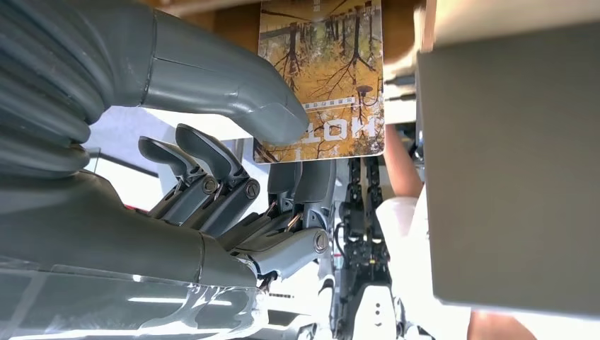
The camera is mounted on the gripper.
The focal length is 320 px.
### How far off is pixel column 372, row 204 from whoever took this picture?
Around 7.2 ft

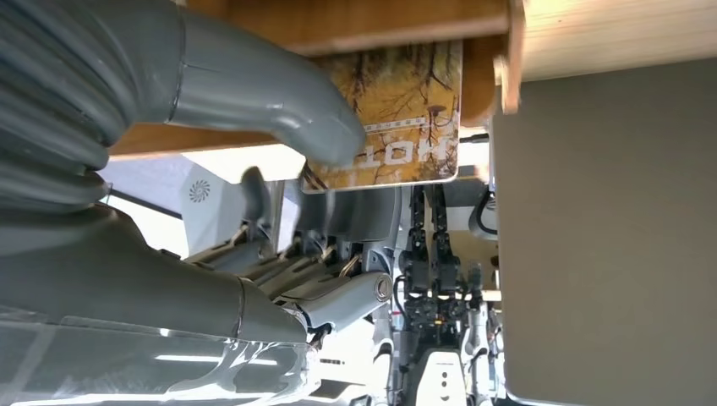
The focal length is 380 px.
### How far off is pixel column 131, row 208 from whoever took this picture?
Around 12.3 ft

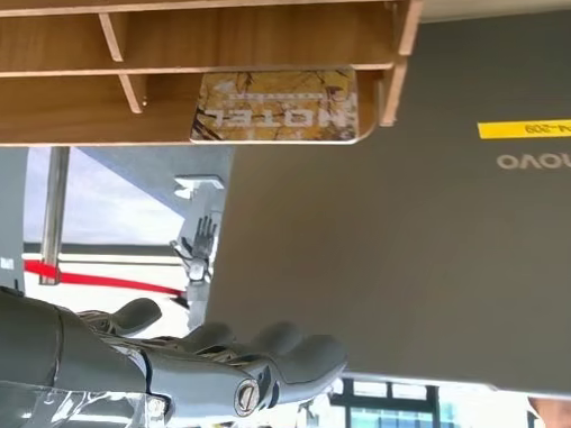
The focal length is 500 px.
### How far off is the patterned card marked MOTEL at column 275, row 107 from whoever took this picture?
Around 0.6 ft

